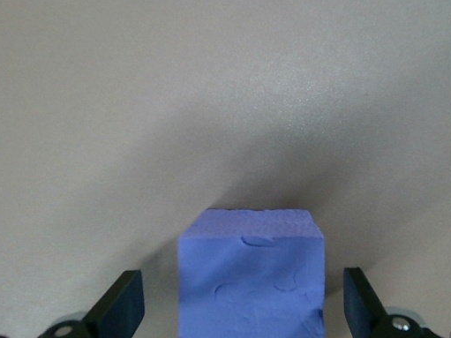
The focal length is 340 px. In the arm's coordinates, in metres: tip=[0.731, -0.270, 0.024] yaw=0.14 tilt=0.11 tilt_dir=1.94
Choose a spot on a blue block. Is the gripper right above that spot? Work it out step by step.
Blue block: pixel (251, 264)
Going straight down, the gripper lands at: (244, 273)
Error right in the picture ≈ 0.006 m
Error up in the picture ≈ 0.014 m
Picture right, in the arm's axes = (cos(yaw), sin(yaw)) = (cos(0.14), sin(0.14)) = (0.990, 0.140)
Picture up, in the arm's axes = (-sin(yaw), cos(yaw)) = (-0.140, 0.990)
Move = error right × picture right + error up × picture up = 0.006 × (0.990, 0.140) + 0.014 × (-0.140, 0.990) = (0.004, 0.015) m
Target = tip + move = (0.731, -0.270) + (0.004, 0.015) = (0.735, -0.255) m
Length of the move = √(0.004² + 0.015²) = 0.016 m
Lined up (within 0.02 m)? 0.016 < 0.02, so yes
